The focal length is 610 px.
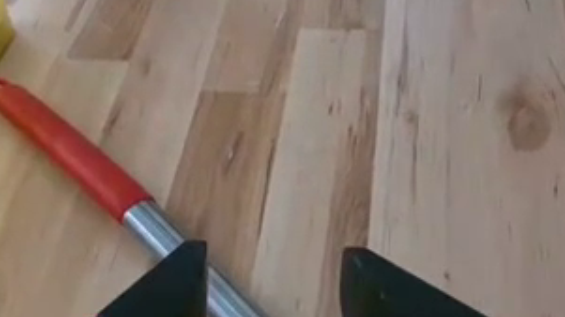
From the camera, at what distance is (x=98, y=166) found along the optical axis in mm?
263

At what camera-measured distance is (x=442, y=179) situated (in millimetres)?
271

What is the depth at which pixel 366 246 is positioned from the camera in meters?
0.253

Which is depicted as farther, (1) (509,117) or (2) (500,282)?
(1) (509,117)

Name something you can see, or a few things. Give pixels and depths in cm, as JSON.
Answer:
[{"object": "table", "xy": [552, 115], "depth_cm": 28.9}]

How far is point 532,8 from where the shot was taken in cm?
33.4

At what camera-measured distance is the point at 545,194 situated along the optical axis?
0.264 meters

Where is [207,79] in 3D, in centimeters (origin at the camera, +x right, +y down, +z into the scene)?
(-4.0, -4.1, 31.7)

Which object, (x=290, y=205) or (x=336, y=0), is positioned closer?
(x=290, y=205)

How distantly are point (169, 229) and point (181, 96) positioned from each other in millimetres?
90

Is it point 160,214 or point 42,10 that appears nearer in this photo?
point 160,214

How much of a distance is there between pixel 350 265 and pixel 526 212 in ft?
0.591

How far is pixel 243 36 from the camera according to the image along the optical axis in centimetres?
33.6

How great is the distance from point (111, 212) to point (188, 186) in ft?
0.125

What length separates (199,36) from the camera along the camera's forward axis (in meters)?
0.339

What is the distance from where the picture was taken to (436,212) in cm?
26.1

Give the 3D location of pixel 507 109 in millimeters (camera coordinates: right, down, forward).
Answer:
(103, -22, 292)

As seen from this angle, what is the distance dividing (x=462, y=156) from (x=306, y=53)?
9.8 cm
